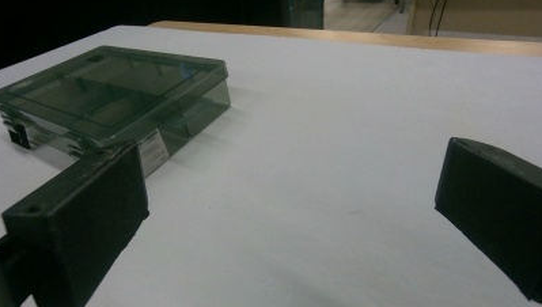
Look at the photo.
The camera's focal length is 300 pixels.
[request] The surface at x=260, y=59 from the box @ x=110, y=94, distance? Use a full sentence.
[reply] A string stretched from the surface at x=260, y=59 to the box @ x=110, y=94 would measure 195 millimetres.
[request] How much more remote from the camera is the surface at x=507, y=30 than the surface at x=287, y=287? Use a full sentence.
[reply] The surface at x=507, y=30 sits deeper in the scene than the surface at x=287, y=287, by 1016 millimetres.
[request] How far into the scene is the box @ x=110, y=94, counting from the camera? Use a full sentence.
[reply] Along the camera's viewing axis, the box @ x=110, y=94 is 261 millimetres out.
[request] Is the surface at x=386, y=125 nearer to the camera than the surface at x=21, y=213, or the other way round? Use a full sentence.
[reply] Of the surface at x=386, y=125 and the surface at x=21, y=213, the one nearer the lens is the surface at x=21, y=213.
[request] Give me the depth of the surface at x=109, y=11. Use a full sentence.
[reply] Looking through the camera, the surface at x=109, y=11 is about 961 millimetres away.
[request] What's the z-distance of the surface at x=148, y=133 from the camera? Use a full sentence.
[reply] Relative to the camera, the surface at x=148, y=133 sits at a depth of 218 millimetres.
